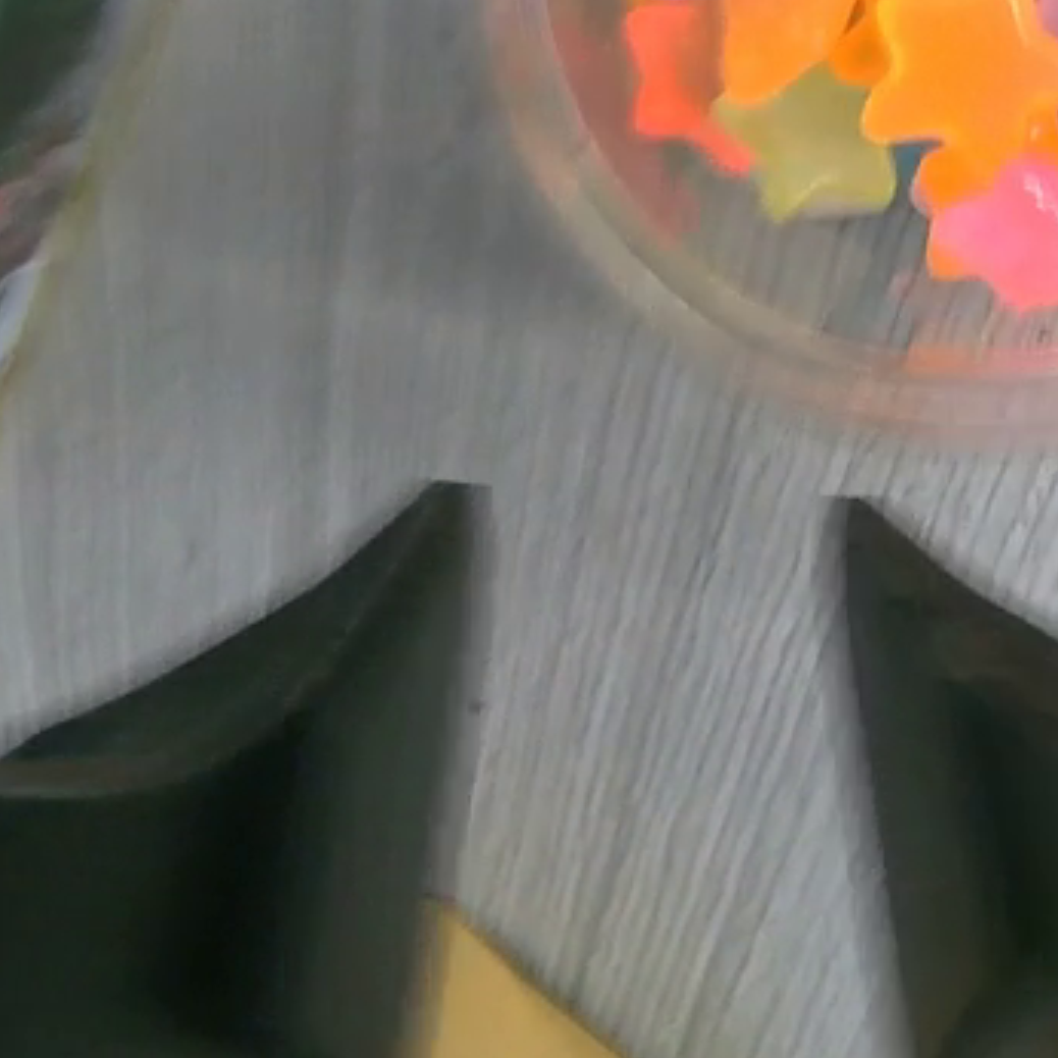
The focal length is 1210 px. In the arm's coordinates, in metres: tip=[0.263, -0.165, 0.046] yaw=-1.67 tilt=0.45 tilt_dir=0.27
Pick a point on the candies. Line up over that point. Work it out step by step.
Candies: at (967, 53)
Spot straight below the gripper: (692, 386)
Error right in the image ≈ 0.031 m
Error up in the image ≈ 0.058 m
Image right, in the arm's axes = (cos(yaw), sin(yaw)) = (cos(-1.67), sin(-1.67)) = (-0.099, -0.995)
Image up, in the arm's axes = (-sin(yaw), cos(yaw)) = (0.995, -0.099)
Move = error right × image right + error up × image up = 0.031 × (-0.099, -0.995) + 0.058 × (0.995, -0.099) = (0.055, -0.037) m
Goal = tip + move = (0.263, -0.165) + (0.055, -0.037) = (0.318, -0.202) m
Length of the move = √(0.055² + (-0.037)²) = 0.066 m
Lined up before moving (within 0.02 m)? 0.066 ≥ 0.02, so no
